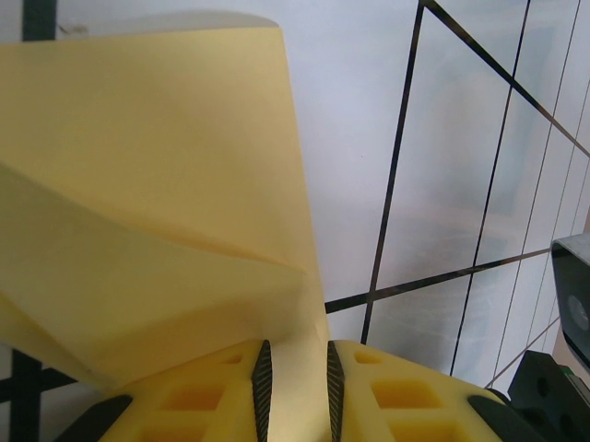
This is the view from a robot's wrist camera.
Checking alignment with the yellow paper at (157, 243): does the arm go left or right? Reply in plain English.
Pretty sure it's left.
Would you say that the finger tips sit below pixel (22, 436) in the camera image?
No.
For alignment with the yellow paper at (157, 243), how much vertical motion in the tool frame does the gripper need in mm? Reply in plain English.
Around 39 mm up, I think.
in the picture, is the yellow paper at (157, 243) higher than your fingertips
Yes.
